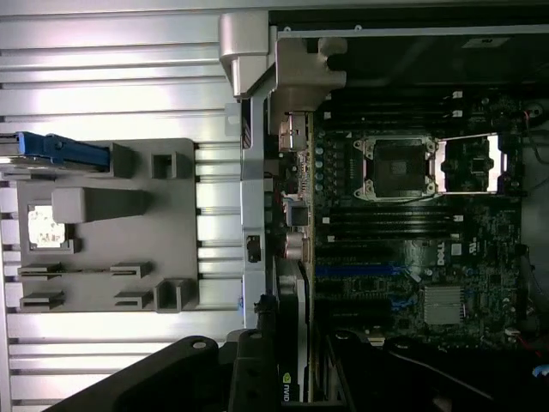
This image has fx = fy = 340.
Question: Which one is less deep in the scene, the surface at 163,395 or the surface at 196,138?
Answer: Of the surface at 163,395 and the surface at 196,138, the camera is closer to the surface at 163,395.

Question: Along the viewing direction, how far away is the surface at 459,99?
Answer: Relative to the camera, the surface at 459,99 sits at a depth of 37.1 cm.

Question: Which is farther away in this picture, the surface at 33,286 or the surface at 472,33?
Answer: Depth comparison of the surface at 33,286 and the surface at 472,33: the farther is the surface at 33,286.

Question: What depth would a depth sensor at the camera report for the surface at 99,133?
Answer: The surface at 99,133 is at a depth of 41.0 cm.

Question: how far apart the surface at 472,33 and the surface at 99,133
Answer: distance from the surface at 472,33 to the surface at 99,133 is roughly 39.5 cm

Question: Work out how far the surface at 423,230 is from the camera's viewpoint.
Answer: The surface at 423,230 appears at a camera distance of 38.8 cm.

